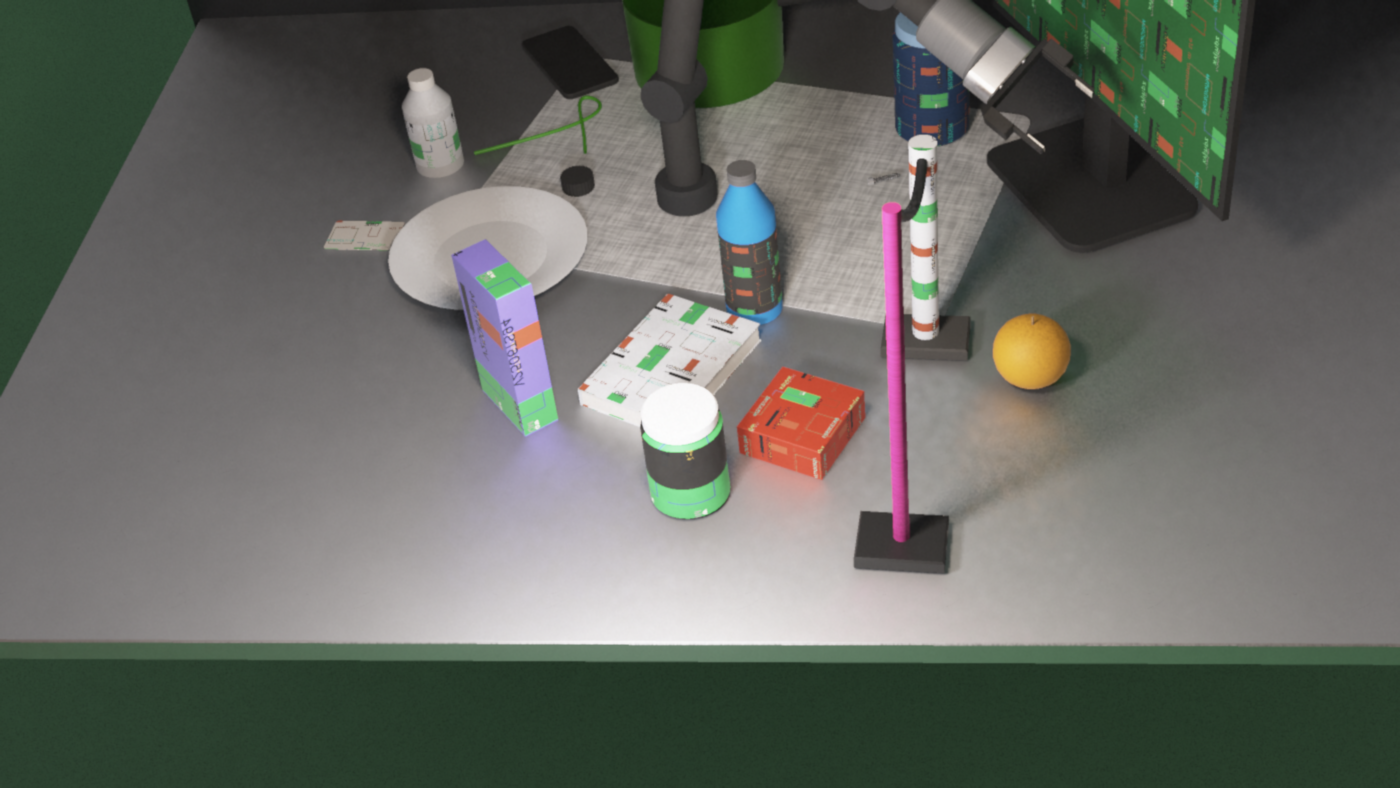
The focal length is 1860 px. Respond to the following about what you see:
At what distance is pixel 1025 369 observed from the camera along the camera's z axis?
185.9 cm

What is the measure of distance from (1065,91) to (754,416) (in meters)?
0.71

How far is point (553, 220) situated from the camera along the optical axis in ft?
7.13

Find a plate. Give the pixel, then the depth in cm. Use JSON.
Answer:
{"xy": [499, 218], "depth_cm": 219.6}

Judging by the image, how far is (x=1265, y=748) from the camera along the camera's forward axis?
2470mm

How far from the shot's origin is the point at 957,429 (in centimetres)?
186.9

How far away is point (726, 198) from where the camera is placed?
6.336 ft

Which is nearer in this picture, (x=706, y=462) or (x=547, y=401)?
(x=706, y=462)

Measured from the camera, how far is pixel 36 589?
1824 millimetres

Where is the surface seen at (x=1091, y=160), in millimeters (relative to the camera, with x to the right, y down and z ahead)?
(449, -268, 2133)

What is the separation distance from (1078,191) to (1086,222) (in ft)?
0.19

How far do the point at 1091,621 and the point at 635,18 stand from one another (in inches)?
39.81

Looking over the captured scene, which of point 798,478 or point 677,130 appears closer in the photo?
point 798,478

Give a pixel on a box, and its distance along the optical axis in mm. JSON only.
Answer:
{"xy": [505, 336], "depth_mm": 1829}

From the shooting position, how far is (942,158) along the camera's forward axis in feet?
7.25

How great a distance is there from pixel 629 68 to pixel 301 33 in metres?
0.49

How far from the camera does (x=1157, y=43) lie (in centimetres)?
188.9

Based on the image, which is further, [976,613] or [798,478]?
[798,478]

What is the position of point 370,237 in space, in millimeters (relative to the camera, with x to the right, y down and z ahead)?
(-390, -185, 2201)
